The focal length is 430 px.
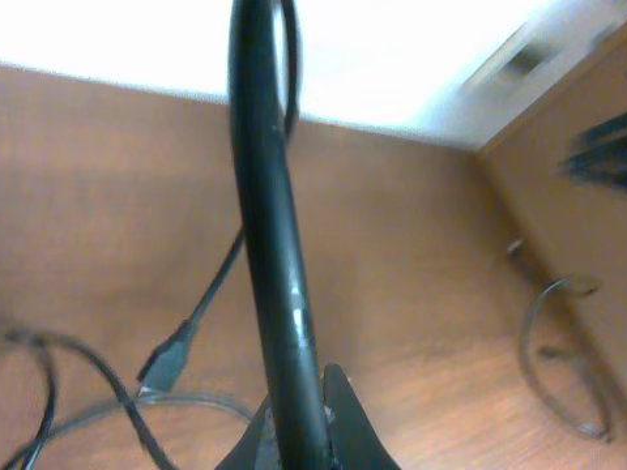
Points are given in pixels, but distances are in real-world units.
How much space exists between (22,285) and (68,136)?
17.5cm

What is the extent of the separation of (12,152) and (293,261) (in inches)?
18.02

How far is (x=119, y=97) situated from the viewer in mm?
511

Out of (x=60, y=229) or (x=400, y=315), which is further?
(x=400, y=315)

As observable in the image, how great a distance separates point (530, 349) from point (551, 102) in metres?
0.525

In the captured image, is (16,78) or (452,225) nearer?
(16,78)

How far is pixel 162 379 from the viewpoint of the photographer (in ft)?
1.198

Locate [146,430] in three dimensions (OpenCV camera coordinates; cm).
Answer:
(-13.5, 15.8, 34.2)

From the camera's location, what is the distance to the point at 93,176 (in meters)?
0.438

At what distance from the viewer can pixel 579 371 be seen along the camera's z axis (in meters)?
0.718

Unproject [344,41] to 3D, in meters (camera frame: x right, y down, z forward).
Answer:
(0.043, -0.269, 0.587)

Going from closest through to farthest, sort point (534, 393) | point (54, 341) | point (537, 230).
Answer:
point (54, 341)
point (534, 393)
point (537, 230)

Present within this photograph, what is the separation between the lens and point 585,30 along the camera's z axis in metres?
0.737

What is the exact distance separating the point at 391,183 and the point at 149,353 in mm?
482

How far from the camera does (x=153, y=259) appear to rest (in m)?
0.424

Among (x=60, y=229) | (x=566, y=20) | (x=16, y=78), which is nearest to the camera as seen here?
(x=60, y=229)

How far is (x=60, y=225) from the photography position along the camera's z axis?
39.3cm

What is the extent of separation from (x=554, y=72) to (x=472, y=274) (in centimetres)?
45.2

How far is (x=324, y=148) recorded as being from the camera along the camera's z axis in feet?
2.206

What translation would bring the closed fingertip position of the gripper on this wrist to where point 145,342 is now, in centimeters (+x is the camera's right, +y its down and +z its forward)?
(-14.9, 6.2, 28.2)

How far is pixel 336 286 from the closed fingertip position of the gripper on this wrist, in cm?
43.6

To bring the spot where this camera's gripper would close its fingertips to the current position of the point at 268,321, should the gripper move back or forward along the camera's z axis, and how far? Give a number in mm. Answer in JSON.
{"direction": "back", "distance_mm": 38}

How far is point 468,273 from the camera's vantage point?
0.696 meters

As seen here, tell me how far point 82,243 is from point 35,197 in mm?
61

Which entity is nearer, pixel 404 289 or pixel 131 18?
pixel 131 18

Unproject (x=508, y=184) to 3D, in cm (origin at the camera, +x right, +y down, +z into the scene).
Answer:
(44.1, -11.4, 94.9)

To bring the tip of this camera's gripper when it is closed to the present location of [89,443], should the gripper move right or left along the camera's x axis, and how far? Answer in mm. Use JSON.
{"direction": "left", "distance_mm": 169}
